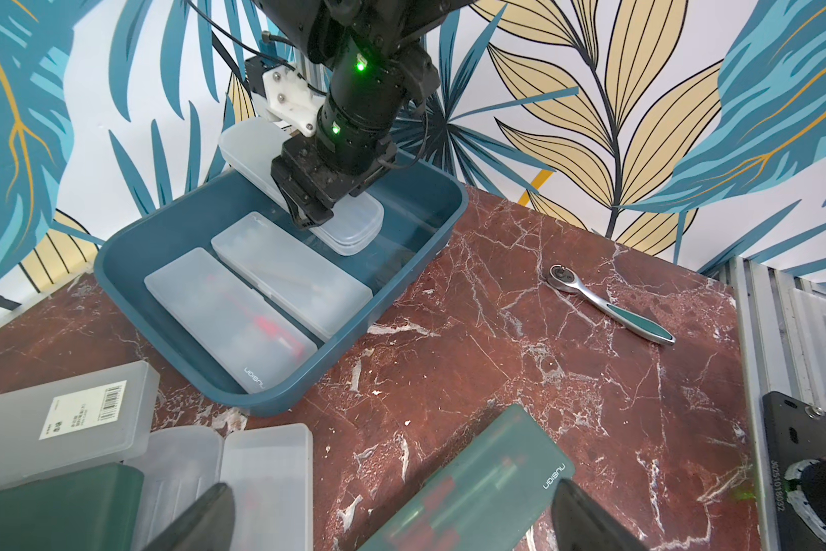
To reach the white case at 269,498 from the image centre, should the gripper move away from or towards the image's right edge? Away from
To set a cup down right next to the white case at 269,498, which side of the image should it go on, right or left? Left
